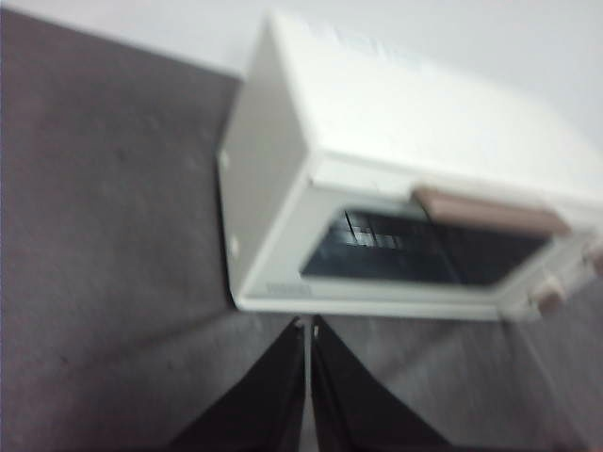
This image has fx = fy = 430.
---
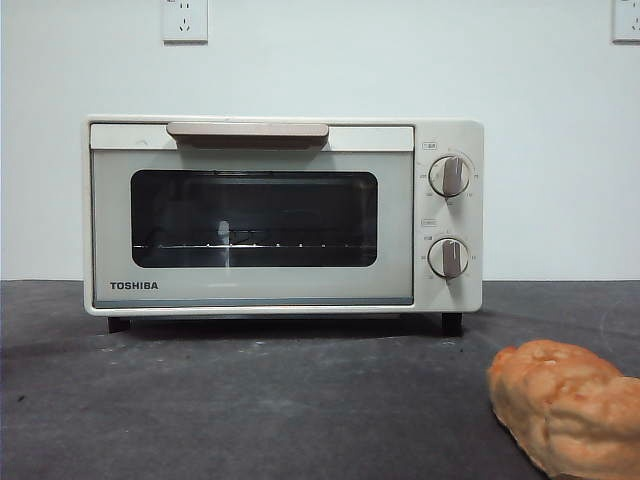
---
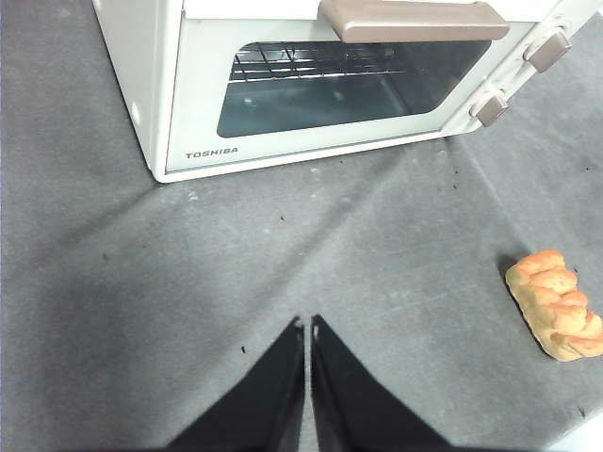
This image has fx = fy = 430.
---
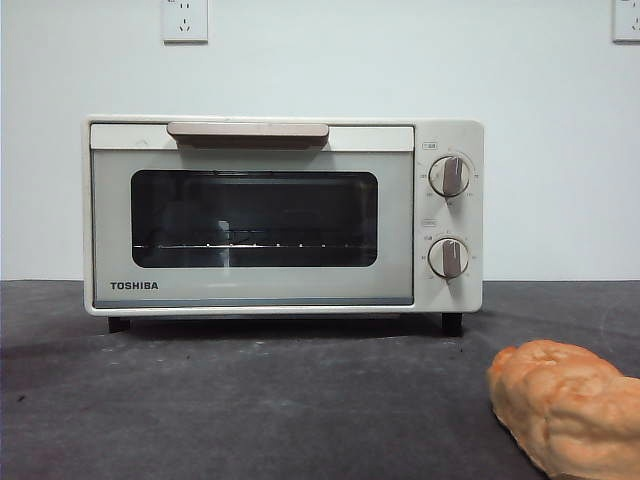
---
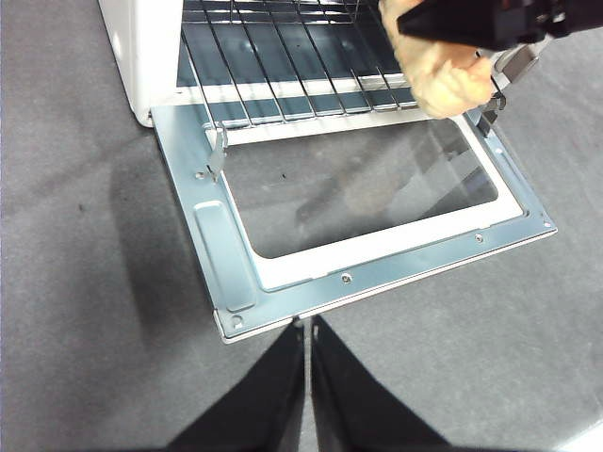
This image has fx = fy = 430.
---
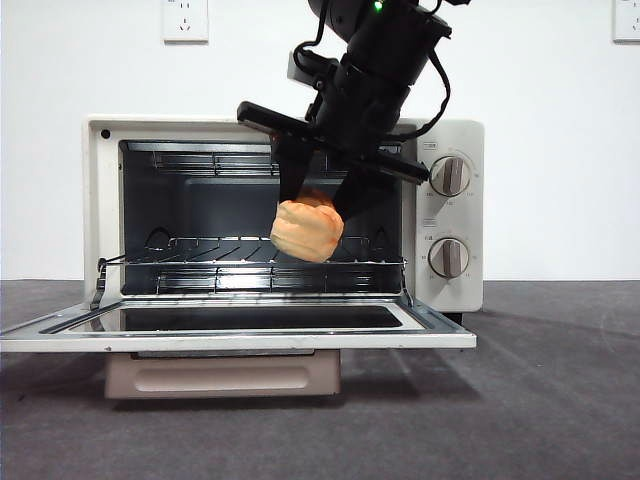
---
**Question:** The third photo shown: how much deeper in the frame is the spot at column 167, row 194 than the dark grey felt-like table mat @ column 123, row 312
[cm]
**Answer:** 5.6 cm

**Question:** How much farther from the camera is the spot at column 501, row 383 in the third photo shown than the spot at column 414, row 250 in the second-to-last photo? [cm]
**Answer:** 8.2 cm

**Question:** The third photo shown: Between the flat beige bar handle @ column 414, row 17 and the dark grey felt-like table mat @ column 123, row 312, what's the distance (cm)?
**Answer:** 27.1 cm

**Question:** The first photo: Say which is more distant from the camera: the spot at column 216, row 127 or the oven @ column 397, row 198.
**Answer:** The spot at column 216, row 127

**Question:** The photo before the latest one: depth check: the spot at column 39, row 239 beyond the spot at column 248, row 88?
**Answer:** No

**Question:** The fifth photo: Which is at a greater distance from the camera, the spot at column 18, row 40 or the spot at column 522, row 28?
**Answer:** The spot at column 18, row 40

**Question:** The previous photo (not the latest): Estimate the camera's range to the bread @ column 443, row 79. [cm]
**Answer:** 29.1 cm

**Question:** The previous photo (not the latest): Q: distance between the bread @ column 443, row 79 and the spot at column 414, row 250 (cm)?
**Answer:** 11.8 cm

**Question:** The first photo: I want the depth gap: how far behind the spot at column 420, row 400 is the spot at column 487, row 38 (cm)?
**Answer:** 33.2 cm

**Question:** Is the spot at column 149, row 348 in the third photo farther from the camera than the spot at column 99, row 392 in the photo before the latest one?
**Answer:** Yes

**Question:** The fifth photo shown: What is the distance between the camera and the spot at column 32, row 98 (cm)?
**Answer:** 30.9 cm

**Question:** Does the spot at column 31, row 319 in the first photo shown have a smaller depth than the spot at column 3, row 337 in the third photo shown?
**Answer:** No

